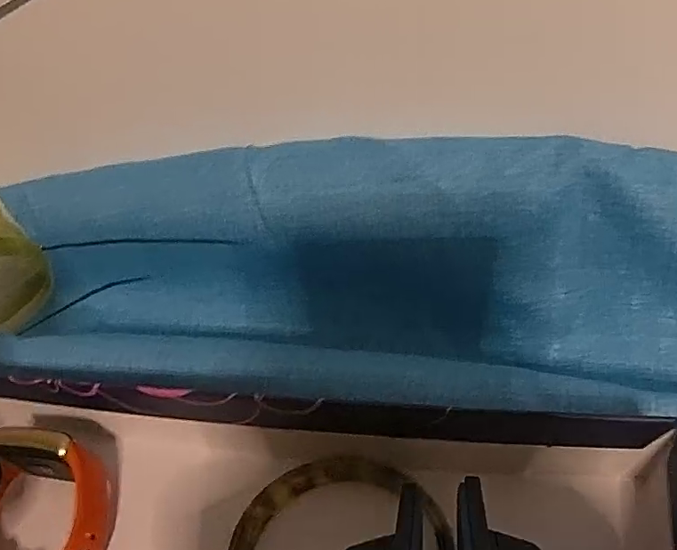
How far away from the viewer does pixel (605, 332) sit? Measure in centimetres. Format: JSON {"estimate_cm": 18.0}
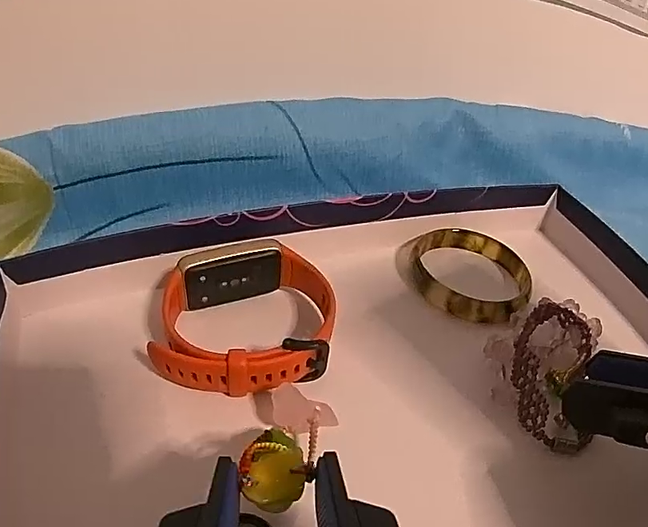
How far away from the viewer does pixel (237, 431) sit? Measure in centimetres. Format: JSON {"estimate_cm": 15.3}
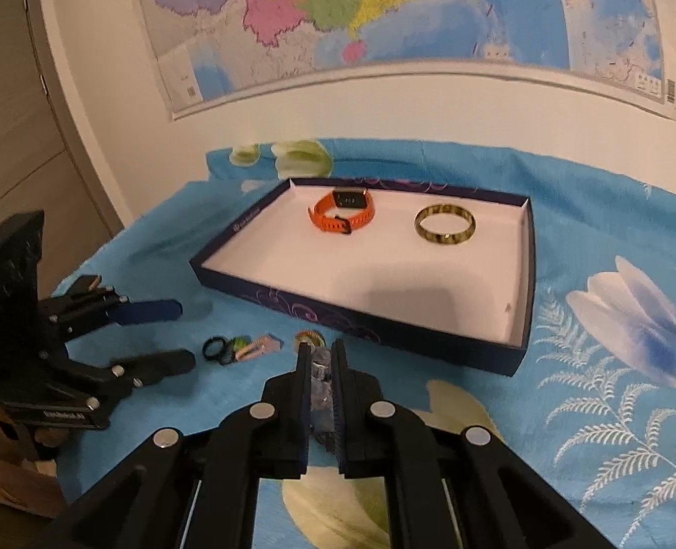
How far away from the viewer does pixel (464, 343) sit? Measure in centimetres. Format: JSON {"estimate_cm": 16.7}
